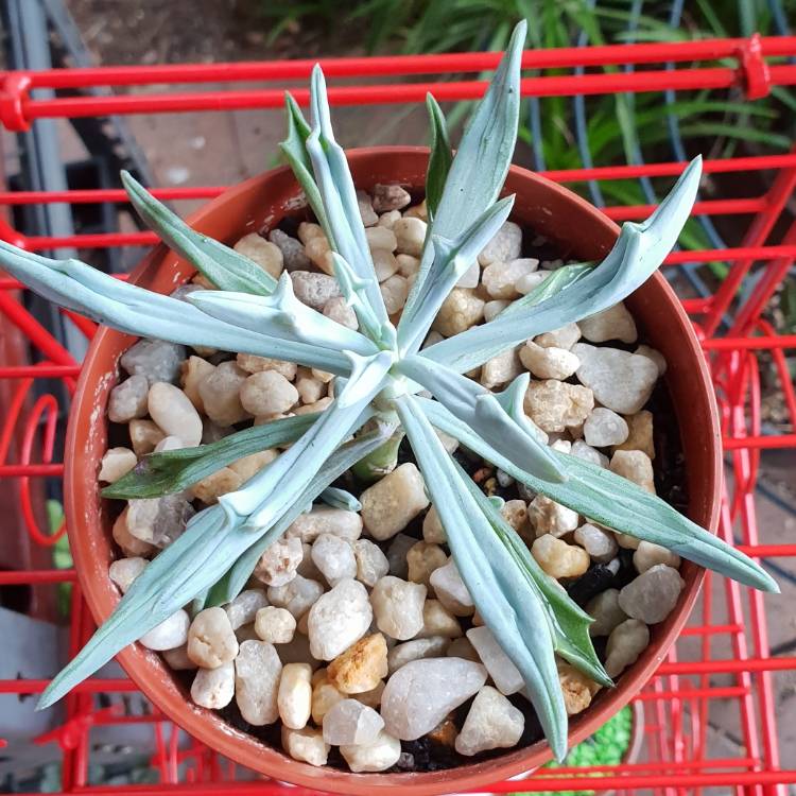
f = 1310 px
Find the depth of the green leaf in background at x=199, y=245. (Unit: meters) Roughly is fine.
Around 0.23 meters
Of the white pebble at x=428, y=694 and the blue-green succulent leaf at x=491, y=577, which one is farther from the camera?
The white pebble
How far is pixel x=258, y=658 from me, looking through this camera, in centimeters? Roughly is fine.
Around 24 centimeters
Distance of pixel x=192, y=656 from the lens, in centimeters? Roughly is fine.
Around 24 centimeters
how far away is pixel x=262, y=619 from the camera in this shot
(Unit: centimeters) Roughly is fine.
Around 24 centimeters
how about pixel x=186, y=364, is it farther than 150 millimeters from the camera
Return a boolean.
True
